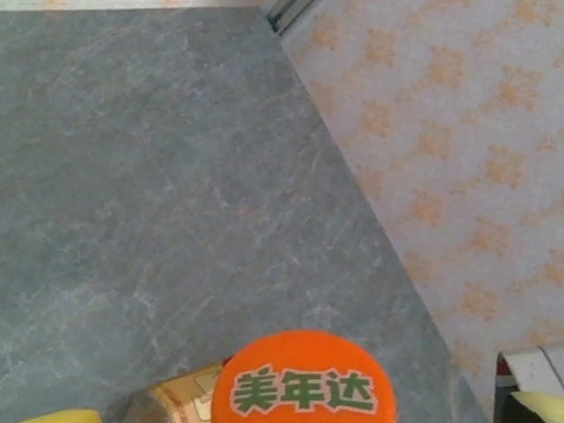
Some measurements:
Compare the surface at <394, 176> with the orange-capped bottle at <303, 419>: which one is closer to the camera?
Answer:
I'd say the orange-capped bottle at <303, 419>.
Is the surface at <353, 374> out past 22 centimeters from the camera?
Answer:
No.
please estimate depth for the surface at <86, 86>
Answer:
Its depth is about 54.4 centimeters.
The surface at <86, 86> from the orange-capped bottle at <303, 419>, distance?
Answer:
Looks like 52.2 centimeters.
